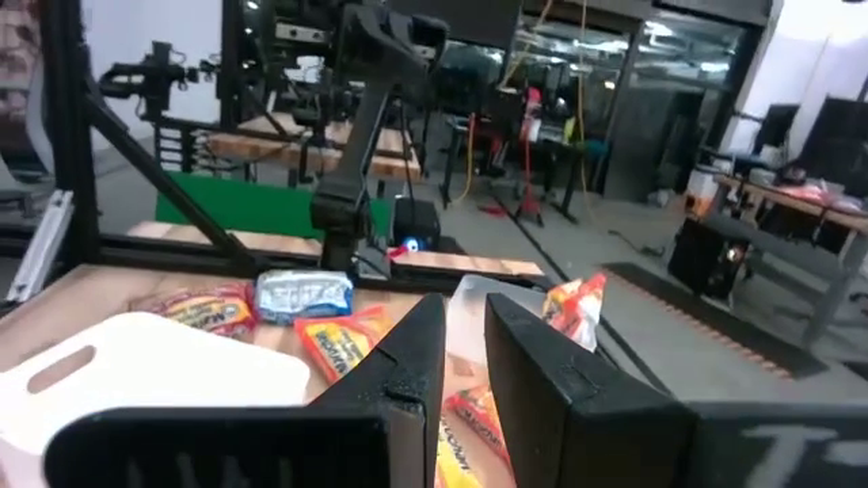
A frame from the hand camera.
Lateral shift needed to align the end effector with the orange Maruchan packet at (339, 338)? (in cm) left 12.0
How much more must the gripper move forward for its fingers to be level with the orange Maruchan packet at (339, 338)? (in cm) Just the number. 34.9
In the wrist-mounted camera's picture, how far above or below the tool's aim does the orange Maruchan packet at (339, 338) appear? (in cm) down 22.8
